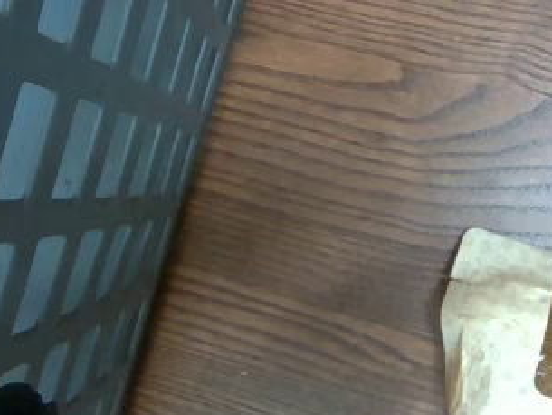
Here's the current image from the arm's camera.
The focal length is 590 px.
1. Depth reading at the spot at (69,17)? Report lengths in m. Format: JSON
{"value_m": 0.143}
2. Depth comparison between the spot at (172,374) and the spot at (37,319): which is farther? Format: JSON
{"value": "spot at (172,374)"}
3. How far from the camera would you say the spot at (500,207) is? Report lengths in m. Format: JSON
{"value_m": 0.263}
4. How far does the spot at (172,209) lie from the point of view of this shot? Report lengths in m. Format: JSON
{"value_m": 0.280}
